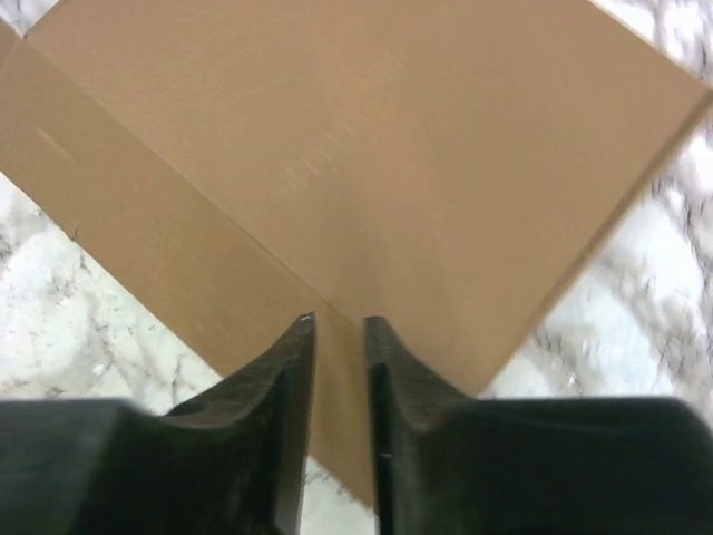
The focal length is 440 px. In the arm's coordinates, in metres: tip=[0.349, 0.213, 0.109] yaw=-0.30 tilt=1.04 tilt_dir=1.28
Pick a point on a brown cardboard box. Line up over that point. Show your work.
Brown cardboard box: pixel (421, 164)
Where the gripper would land: (341, 326)
Error right in the image ≈ 0.034 m
Error up in the image ≈ 0.068 m
Image right, in the arm's axes = (cos(yaw), sin(yaw)) = (cos(-0.30), sin(-0.30)) = (0.955, -0.296)
Image up, in the arm's axes = (-sin(yaw), cos(yaw)) = (0.296, 0.955)
Move = error right × image right + error up × image up = 0.034 × (0.955, -0.296) + 0.068 × (0.296, 0.955) = (0.053, 0.055) m
Target = tip + move = (0.349, 0.213) + (0.053, 0.055) = (0.402, 0.268) m
Distance to move = √(0.053² + 0.055²) = 0.076 m
Lined up before the move (within 0.02 m)? 0.076 ≥ 0.02, so no
